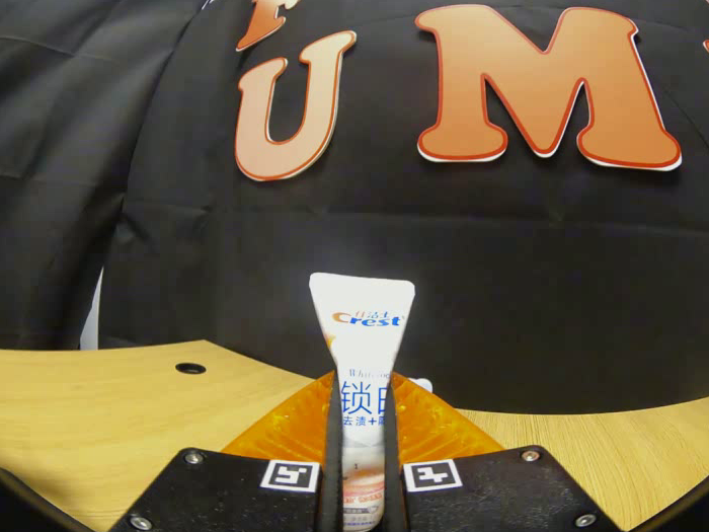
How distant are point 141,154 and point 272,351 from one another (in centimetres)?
57.9

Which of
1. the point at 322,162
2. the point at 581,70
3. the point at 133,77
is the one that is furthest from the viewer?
the point at 133,77

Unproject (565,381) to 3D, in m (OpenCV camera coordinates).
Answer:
(0.250, 0.164, 0.306)

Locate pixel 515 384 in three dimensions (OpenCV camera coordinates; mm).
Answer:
(193, 169, 337)

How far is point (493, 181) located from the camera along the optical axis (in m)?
0.33

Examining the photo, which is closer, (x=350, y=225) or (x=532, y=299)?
(x=532, y=299)

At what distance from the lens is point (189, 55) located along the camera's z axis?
57.4 centimetres

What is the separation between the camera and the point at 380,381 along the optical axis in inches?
5.13

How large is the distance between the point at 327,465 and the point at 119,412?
0.34 metres

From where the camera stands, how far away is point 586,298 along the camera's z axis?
0.29 metres

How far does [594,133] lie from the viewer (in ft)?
0.84

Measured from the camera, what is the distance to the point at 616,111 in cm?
23.5

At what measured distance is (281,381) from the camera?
45.4cm

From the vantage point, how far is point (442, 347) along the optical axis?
38.0 centimetres

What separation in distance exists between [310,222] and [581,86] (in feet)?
1.39

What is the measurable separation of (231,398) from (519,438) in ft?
1.15

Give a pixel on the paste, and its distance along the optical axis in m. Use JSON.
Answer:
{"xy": [362, 340], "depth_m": 0.143}

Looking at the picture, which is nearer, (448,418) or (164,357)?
(448,418)
